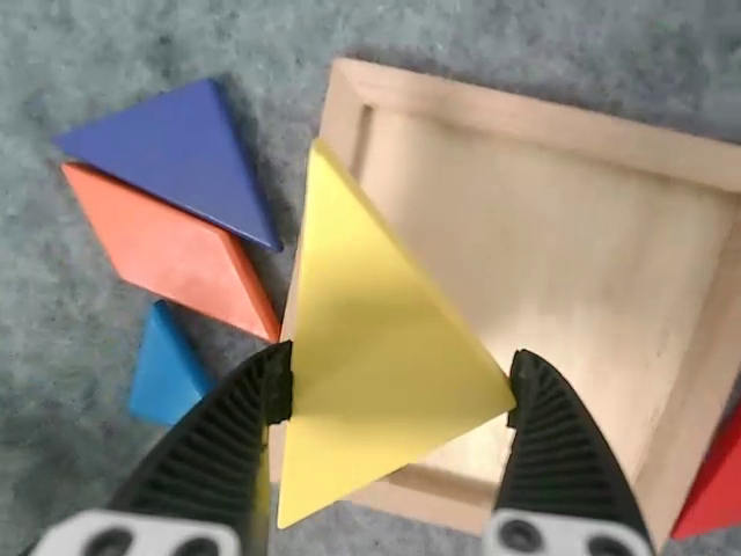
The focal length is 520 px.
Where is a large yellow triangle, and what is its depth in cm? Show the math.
Location: (371, 349)
Opposite edges: (293, 333), (485, 349)
Size in pixels = sqrt((485 - 293)^2 + (349 - 333)^2) = 193 px
Actual size ≈ 4.1 cm
Distance from the camera = focal length * actual size / size in pixels = 520 * 4.1 / 193 = 11.0 cm
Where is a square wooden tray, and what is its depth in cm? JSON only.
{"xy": [556, 266], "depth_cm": 14.3}
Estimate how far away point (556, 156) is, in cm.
13.7
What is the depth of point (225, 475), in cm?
8.6
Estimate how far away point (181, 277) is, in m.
0.147
